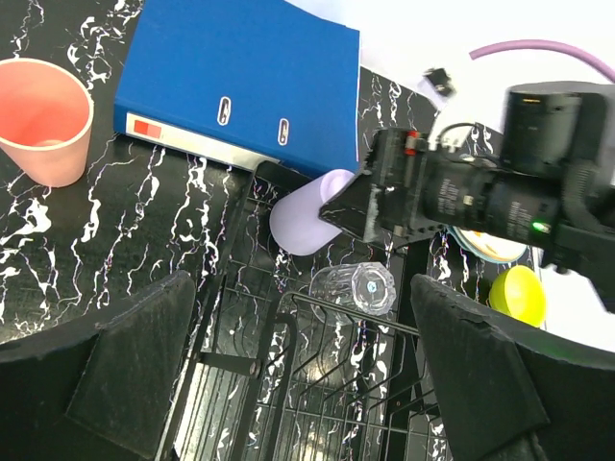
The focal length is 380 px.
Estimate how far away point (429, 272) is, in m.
0.647
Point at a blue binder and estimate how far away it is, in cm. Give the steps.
Pixel: (241, 77)
Opposite edges: (123, 70), (358, 94)
Span in pixels = sqrt((358 - 123)^2 + (94 - 70)^2) = 236 px
True span: about 32.7 cm
Depth = focal length * true span / span in pixels = 380 * 32.7 / 236 = 52.7 cm
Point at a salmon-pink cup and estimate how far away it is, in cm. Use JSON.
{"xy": [43, 115], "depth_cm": 39.1}
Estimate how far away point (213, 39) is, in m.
0.482
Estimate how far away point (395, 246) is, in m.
0.626
